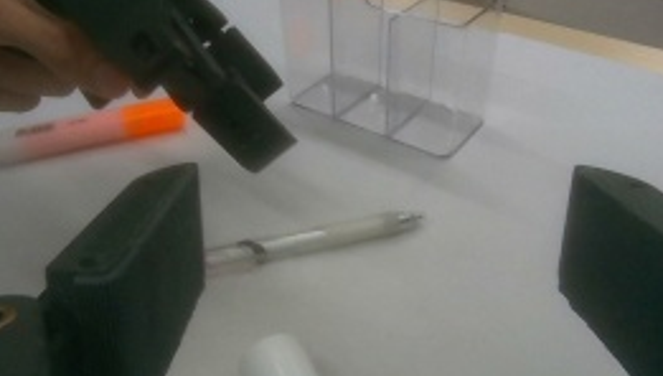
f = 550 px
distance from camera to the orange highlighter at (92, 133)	34.9cm
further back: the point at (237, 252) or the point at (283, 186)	The point at (283, 186)
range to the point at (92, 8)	18.4cm
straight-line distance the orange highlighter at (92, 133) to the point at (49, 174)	3.6cm
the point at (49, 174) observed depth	33.2cm
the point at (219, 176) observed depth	32.7cm
